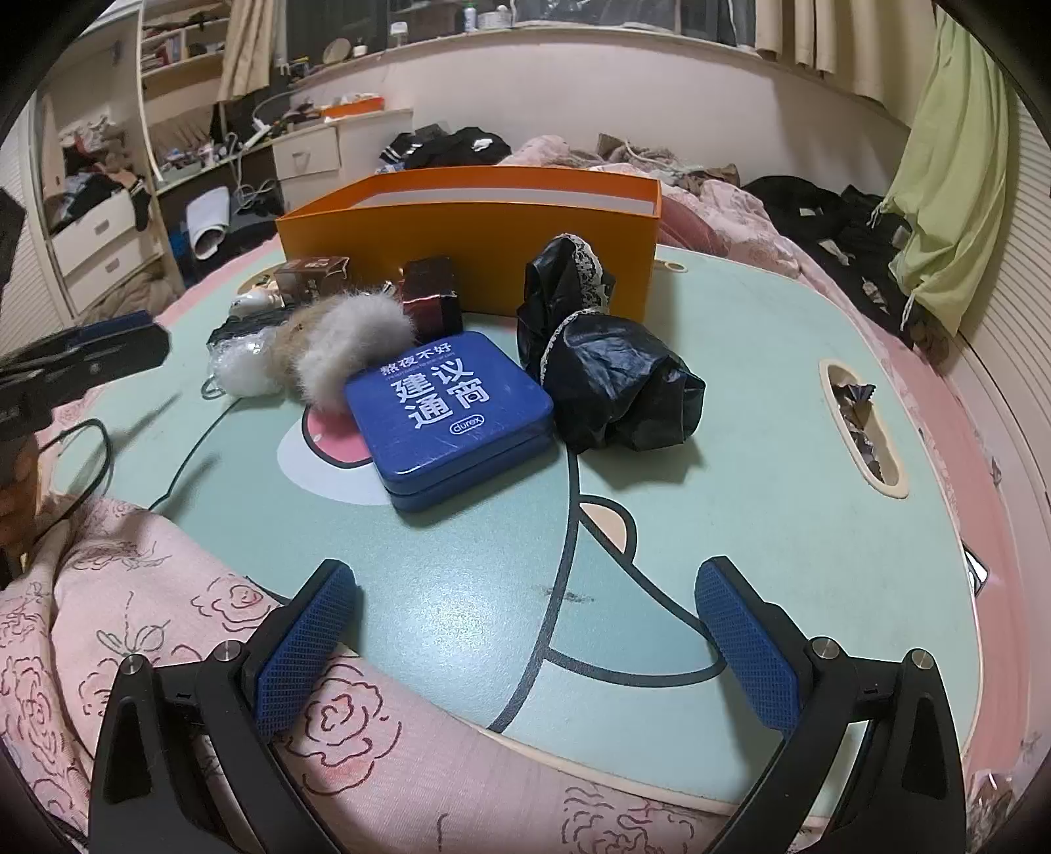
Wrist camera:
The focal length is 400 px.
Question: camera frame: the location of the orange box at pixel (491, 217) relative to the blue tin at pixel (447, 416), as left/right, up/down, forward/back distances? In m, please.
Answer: Right by 0.009 m, up by 0.097 m and forward by 0.038 m

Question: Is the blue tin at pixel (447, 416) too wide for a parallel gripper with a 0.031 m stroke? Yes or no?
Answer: Yes

